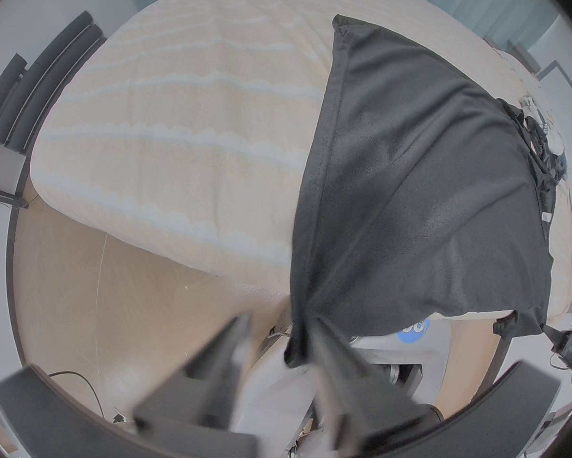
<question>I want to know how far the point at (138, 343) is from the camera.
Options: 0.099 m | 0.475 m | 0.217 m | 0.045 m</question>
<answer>0.475 m</answer>
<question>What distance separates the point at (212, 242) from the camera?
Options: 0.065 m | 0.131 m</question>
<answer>0.131 m</answer>
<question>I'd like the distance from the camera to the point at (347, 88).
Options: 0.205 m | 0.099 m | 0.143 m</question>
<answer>0.143 m</answer>
